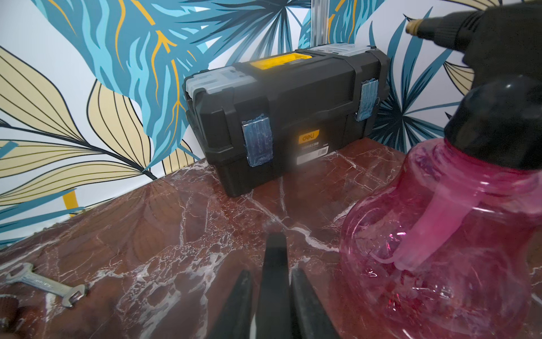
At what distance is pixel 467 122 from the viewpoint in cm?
11.2

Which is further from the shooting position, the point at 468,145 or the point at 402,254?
the point at 402,254

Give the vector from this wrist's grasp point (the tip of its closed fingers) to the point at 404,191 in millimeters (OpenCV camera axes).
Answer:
(110, -33, 61)

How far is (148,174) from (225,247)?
0.293 meters

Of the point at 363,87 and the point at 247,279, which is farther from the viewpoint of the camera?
the point at 363,87

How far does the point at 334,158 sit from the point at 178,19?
419 millimetres

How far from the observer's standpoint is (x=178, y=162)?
0.486 meters

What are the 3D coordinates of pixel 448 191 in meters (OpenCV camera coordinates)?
(0.118, 0.014, 0.125)

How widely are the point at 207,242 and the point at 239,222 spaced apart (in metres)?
0.059

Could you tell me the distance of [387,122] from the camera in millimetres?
498

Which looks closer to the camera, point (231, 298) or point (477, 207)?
point (231, 298)

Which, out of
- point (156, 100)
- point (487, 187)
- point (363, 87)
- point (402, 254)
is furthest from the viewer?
point (156, 100)

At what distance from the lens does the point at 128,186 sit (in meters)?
0.441

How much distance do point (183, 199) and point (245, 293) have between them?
351 mm

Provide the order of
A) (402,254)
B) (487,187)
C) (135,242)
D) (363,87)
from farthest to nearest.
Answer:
(363,87), (135,242), (402,254), (487,187)

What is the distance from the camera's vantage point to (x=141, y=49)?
14.05 inches

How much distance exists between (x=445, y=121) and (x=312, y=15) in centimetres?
41.3

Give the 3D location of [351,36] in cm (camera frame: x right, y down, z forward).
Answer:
(20.8, -31.9, 48.9)

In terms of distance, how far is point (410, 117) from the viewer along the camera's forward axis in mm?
447

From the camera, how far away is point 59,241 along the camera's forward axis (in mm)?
333

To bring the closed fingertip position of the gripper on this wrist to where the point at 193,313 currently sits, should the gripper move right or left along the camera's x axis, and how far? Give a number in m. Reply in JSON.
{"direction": "left", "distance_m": 0.096}

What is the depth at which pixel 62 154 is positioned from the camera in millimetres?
354

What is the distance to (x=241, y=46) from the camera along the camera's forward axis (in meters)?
0.459

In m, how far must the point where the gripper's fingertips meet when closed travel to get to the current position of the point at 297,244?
0.208

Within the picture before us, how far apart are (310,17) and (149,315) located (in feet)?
2.266

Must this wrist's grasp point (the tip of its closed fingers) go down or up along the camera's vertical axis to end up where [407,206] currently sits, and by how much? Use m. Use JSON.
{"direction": "up", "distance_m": 0.022}

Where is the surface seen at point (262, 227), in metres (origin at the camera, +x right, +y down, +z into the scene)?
(-0.014, 0.092, 0.319)
